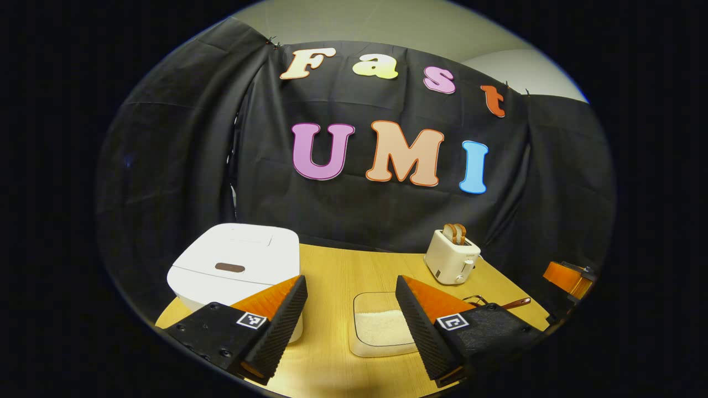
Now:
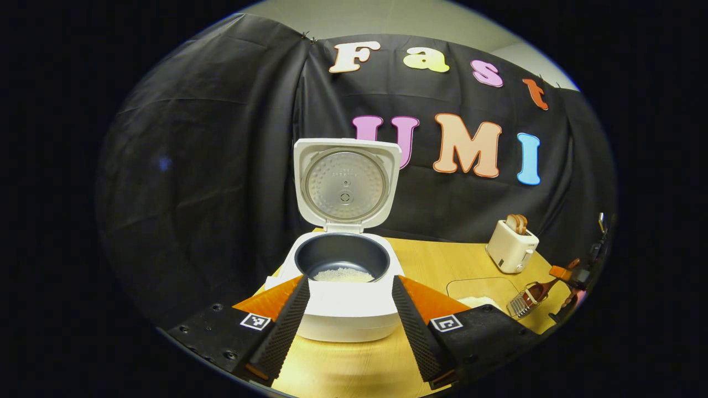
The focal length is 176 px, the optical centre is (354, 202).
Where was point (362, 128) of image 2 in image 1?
[300, 135]
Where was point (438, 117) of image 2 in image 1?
[375, 124]
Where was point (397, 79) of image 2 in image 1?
[342, 87]
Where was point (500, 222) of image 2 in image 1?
[436, 232]
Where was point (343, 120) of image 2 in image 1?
[283, 127]
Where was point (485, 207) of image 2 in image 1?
[424, 216]
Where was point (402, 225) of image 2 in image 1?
[335, 234]
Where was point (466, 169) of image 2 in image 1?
[401, 178]
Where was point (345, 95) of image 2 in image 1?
[289, 102]
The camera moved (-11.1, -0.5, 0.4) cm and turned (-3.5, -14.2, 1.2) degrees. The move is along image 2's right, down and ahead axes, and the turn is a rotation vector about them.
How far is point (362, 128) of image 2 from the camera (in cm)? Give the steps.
In image 1: (300, 135)
Lens distortion: too large to triangulate
Depth ≈ 72.6 cm
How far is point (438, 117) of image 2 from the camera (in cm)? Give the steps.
In image 1: (375, 124)
Lens distortion: too large to triangulate
Depth ≈ 58.9 cm
